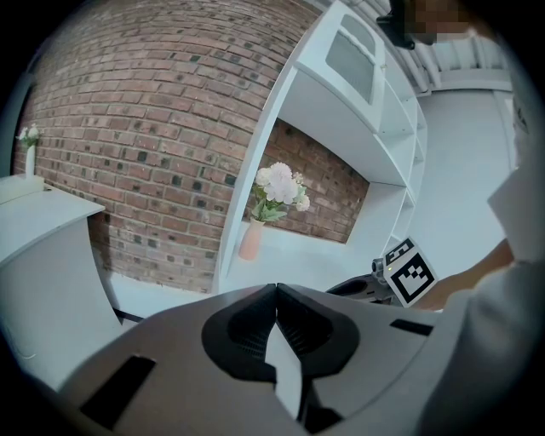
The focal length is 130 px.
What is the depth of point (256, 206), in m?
0.34
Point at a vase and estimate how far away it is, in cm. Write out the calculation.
Location: (250, 239)
Edge pixels: (245, 259), (258, 221)
Size in the image = √((258 − 245)² + (259 − 221)²) = 40 px
True size ≈ 12.4 cm
Depth = focal length × true size ÷ size in the image = 130 × 12.4 ÷ 40 = 40.3 cm
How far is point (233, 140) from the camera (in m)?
0.45
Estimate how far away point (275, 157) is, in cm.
52.5
